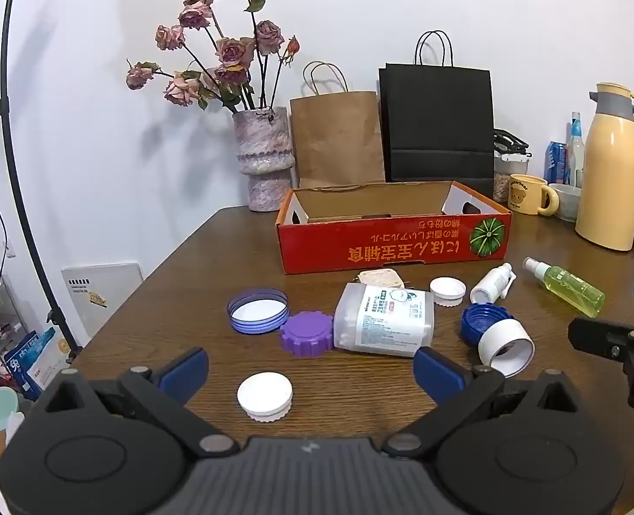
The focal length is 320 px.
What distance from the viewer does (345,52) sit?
0.675 metres

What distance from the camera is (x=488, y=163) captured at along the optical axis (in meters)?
0.649

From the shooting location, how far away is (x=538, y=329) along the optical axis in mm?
268

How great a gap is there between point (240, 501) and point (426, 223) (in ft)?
1.298

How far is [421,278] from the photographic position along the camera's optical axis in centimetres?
39.1

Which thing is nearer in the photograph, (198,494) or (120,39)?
(198,494)

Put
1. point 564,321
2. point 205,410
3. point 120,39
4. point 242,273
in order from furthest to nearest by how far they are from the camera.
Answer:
point 120,39 > point 242,273 > point 564,321 > point 205,410

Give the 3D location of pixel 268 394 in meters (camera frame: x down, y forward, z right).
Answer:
(0.100, 0.218, -0.035)

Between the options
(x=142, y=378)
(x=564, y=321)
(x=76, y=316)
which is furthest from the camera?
(x=76, y=316)

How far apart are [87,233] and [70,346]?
42.3 cm

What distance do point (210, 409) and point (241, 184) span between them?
691mm

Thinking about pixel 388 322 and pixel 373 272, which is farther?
pixel 373 272

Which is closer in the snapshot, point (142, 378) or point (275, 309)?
point (142, 378)

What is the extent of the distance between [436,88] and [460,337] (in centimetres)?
56.9

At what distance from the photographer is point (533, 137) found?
71.4 centimetres

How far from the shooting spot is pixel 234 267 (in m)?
0.470

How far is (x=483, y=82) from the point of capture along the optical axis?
1.894ft

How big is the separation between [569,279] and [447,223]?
178 mm

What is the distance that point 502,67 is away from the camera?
2.120ft

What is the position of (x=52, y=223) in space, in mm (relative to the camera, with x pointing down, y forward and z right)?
(-141, 895, -984)

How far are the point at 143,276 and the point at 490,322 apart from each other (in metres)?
1.018

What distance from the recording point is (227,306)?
0.369 metres

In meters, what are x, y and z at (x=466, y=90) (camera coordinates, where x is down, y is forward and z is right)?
(-0.375, 0.593, 0.333)
